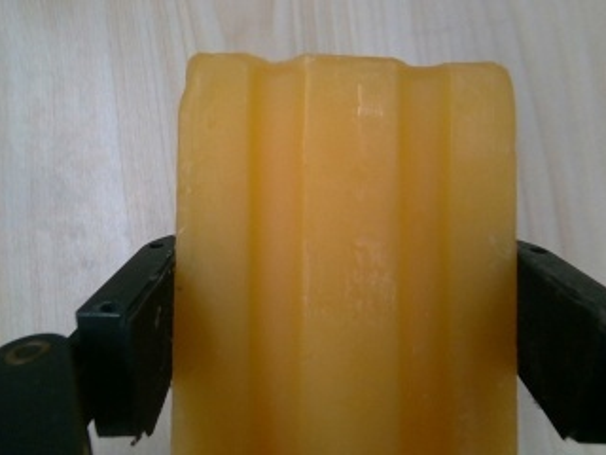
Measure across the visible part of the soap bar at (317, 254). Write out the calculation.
Real size ~ 6.2 cm
Endpoints: (177, 254), (514, 254)
Size in the image = 514 - 177 = 337 px
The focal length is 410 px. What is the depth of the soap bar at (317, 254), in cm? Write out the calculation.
Depth = focal length * real size / size in the image = 410 * 6.2 / 337 = 7.5 cm
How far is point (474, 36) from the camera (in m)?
0.184
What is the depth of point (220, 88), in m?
0.076
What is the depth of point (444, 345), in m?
0.073
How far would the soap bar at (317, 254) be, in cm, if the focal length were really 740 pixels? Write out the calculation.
Depth = focal length * real size / size in the image = 740 * 6.2 / 337 = 13.6 cm
